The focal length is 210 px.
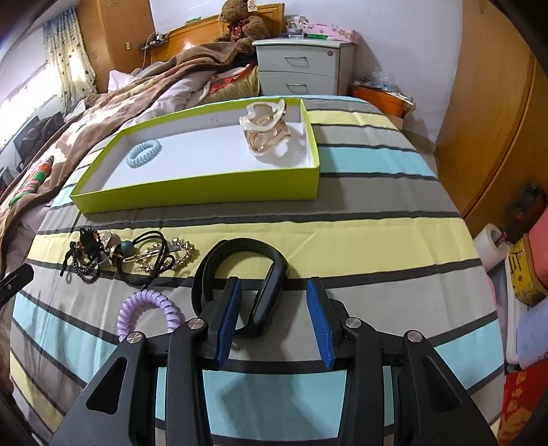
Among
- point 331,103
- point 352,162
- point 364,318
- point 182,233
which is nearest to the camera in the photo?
point 364,318

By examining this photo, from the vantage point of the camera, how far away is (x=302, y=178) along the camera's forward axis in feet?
0.486

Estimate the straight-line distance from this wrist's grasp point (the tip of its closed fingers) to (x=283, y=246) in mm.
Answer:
31

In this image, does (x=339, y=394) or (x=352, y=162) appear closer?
(x=339, y=394)

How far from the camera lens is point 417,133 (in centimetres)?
101.1

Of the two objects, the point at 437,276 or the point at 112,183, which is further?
the point at 112,183

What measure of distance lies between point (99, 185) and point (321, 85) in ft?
2.970

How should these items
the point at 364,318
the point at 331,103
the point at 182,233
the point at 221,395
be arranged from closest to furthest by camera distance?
the point at 221,395 → the point at 364,318 → the point at 182,233 → the point at 331,103

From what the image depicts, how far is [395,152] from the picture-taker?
0.668 ft

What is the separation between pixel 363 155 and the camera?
20.1 centimetres

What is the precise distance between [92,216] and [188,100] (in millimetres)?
680

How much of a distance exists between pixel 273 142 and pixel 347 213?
0.316 ft

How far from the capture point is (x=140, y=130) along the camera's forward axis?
24.9 cm

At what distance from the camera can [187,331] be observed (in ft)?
0.227

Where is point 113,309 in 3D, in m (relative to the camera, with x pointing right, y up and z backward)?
(-0.123, -0.061, -0.120)

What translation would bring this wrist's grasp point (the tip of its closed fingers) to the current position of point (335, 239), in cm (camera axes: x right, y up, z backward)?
(4.4, 3.0, -1.6)

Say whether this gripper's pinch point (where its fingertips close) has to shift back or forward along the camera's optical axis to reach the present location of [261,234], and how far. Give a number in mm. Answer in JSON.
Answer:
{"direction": "forward", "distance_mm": 22}

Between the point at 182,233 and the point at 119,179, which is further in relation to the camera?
the point at 119,179

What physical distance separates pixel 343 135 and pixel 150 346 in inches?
10.42

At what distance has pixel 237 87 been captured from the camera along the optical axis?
0.794m

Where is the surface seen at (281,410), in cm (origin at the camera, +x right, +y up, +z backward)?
(0.5, -9.8, -8.4)

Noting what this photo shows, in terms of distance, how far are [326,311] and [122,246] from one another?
15.7cm

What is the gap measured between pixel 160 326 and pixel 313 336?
0.097 metres

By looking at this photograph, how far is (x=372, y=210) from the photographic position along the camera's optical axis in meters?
0.158

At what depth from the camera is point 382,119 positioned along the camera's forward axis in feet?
0.835

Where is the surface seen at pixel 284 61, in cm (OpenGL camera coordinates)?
(5.3, 74.9, -71.6)

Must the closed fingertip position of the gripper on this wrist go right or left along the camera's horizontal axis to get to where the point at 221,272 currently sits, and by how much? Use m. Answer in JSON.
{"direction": "left", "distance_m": 0.035}
